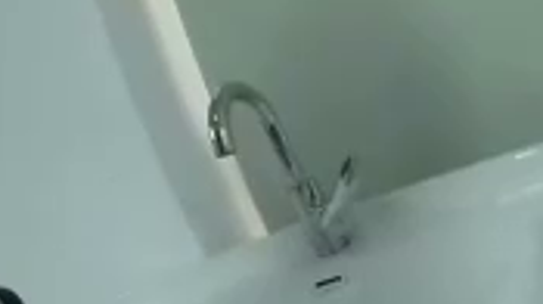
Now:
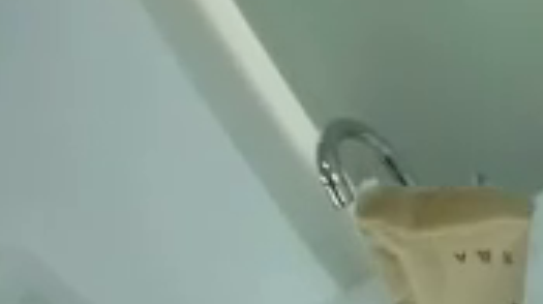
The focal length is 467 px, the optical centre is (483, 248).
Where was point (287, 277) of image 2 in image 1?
[154, 234]
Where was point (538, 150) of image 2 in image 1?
[412, 152]
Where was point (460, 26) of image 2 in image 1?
[363, 28]
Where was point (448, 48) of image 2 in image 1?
[348, 45]
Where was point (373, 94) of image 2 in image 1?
[271, 74]
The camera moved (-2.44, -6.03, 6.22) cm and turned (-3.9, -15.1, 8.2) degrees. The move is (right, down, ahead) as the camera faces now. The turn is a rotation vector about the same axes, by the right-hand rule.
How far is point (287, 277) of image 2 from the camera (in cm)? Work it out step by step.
Match in image 1: (154, 234)
Lens distortion: too large to triangulate
Estimated depth ≈ 77.5 cm
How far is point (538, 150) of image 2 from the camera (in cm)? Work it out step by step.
Match in image 1: (412, 152)
Lens distortion: small
Without the rotation = (412, 152) rotated by (3.9, 15.1, -8.2) degrees = (520, 122)
Shift in y = 122 - 150 = -28 px
Pixels from centre = 122 - 248 = -126 px
Depth = (focal length * move down - pixels from centre * move ahead) / shift = (467 * (-6.03) - (-126) * 6.22) / (-28) = (-2816.01 - (-783.72)) / (-28) = -2032.29 / (-28) = 72.6 cm
